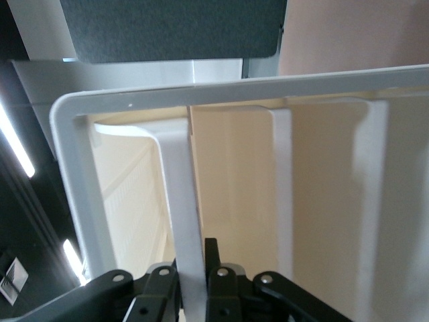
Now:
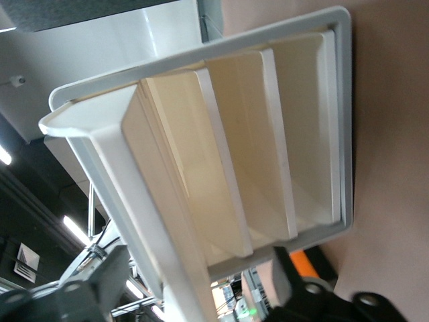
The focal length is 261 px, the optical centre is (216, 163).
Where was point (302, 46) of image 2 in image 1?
[415, 107]
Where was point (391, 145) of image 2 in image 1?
out of view
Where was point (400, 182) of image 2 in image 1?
out of view
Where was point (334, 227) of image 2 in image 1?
out of view
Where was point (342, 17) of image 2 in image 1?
out of view
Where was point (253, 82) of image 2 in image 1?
[337, 142]
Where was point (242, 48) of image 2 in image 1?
[347, 91]
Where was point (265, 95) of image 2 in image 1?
[355, 163]
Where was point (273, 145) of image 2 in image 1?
[350, 235]
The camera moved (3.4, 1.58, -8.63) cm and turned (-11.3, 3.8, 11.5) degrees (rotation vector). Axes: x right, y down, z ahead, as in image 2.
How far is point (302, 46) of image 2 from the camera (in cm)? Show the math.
In image 1: (415, 107)
Lens distortion: small
Without the rotation = (415, 107) rotated by (11.3, -3.8, -11.5) degrees = (383, 15)
Parallax in x = 383 − 302 = 81 px
Pixels from centre = 383 − 216 = 167 px
Depth = (focal length × move right − pixels from centre × move ahead) ÷ parallax = (261 × 3.4 − 167 × (-8.63)) ÷ 81 = (887.4 − (-1441.21)) ÷ 81 = 2328.61 ÷ 81 = 28.7 cm
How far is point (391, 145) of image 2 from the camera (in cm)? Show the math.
In image 1: out of view, so can't triangulate
Depth ≈ 25.7 cm
